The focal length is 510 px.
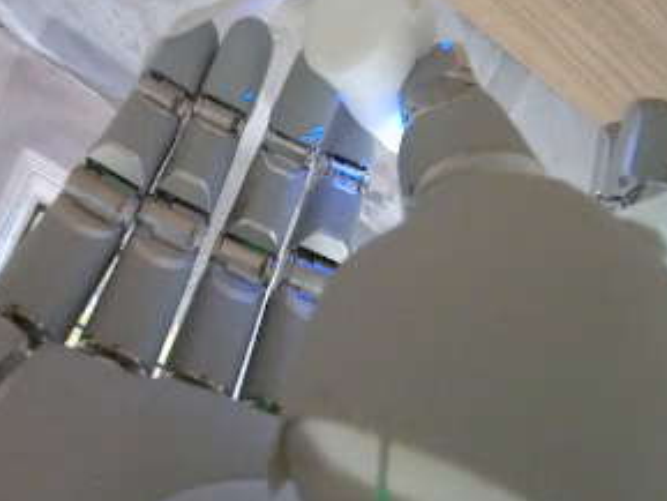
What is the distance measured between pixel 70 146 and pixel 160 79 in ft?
0.94

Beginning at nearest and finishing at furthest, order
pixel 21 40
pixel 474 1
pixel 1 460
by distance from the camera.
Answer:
1. pixel 1 460
2. pixel 21 40
3. pixel 474 1

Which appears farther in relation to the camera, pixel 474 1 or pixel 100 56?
pixel 474 1

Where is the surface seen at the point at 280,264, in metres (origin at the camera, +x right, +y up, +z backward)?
(-0.014, -0.003, -0.124)

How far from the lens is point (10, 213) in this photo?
353mm

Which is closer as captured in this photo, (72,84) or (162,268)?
(162,268)

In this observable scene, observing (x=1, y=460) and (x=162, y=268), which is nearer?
(x=1, y=460)

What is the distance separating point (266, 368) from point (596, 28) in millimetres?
375

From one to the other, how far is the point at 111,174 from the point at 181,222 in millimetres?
18

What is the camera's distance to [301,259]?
0.12 metres

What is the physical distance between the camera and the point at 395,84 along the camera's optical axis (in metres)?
0.12

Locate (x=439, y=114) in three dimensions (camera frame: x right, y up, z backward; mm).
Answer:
(18, 24, -103)

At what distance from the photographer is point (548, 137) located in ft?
1.74

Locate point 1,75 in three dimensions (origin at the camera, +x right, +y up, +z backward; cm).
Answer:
(-23.8, 11.8, -32.8)

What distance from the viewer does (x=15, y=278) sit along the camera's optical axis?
8.3 cm

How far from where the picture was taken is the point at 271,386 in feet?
0.36

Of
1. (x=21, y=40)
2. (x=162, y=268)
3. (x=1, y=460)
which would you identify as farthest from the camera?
(x=21, y=40)

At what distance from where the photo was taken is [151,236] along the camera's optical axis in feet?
0.34

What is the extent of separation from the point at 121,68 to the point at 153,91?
28.2 centimetres

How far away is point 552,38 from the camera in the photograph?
1.423 feet

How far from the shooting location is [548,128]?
0.53m

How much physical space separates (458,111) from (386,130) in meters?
0.03
